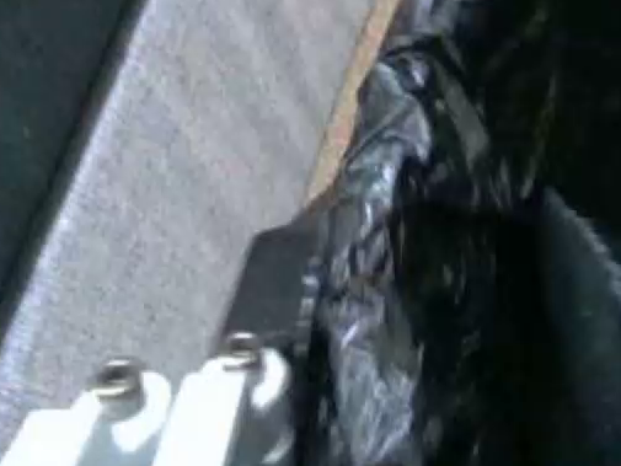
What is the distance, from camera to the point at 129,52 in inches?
12.00

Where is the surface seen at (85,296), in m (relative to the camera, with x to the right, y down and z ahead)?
(-0.104, 0.023, 0.298)

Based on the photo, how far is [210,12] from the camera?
1.129ft

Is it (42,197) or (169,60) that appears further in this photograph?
(169,60)

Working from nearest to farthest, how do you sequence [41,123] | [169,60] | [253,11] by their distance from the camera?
1. [41,123]
2. [169,60]
3. [253,11]

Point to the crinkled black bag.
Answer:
(396, 284)

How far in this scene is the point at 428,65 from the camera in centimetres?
12.9

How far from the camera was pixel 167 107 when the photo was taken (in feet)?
1.075

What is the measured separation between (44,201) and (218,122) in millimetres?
108

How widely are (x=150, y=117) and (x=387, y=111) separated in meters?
0.216

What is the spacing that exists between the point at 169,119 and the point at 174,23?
37 millimetres

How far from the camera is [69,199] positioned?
288 millimetres

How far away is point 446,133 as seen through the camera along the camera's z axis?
0.411ft

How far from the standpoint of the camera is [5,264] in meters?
0.267

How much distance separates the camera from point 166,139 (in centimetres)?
32.8

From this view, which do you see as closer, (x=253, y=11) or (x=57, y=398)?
(x=57, y=398)

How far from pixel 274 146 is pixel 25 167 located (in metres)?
0.163

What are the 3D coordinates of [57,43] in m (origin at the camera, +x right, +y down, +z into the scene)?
(-0.108, -0.062, 0.276)
